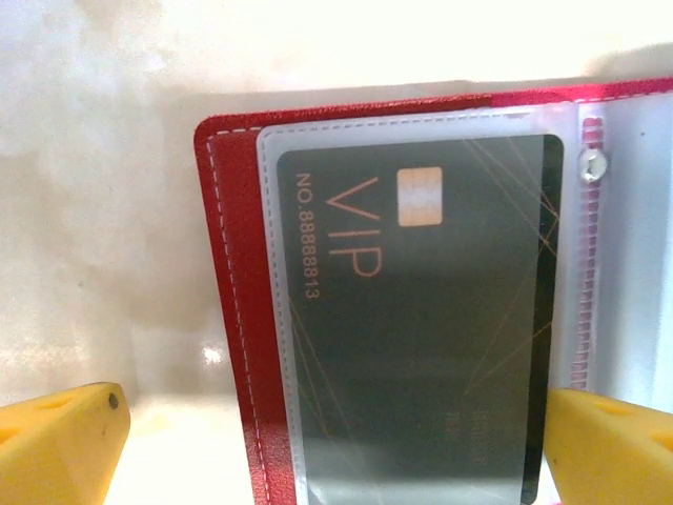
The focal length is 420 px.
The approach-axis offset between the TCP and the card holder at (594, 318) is 8mm.
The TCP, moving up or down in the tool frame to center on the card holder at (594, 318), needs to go 19mm up.
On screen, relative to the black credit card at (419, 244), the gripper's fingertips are lower.
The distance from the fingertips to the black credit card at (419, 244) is 42mm.
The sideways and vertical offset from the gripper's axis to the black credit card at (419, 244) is 17mm right and 37mm up.
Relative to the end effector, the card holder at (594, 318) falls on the right.
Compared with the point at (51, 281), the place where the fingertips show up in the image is lower.
